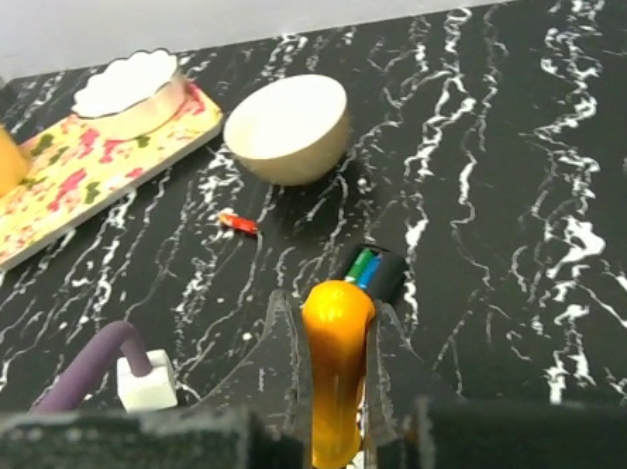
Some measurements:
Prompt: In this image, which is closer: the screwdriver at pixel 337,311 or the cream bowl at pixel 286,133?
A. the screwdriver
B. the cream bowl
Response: A

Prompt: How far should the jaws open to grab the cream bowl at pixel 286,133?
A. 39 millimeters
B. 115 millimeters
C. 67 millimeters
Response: B

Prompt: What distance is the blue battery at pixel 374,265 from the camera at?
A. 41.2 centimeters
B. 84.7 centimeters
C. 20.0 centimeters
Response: A

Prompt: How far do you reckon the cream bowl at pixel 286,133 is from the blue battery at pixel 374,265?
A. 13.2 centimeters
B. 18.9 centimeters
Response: B

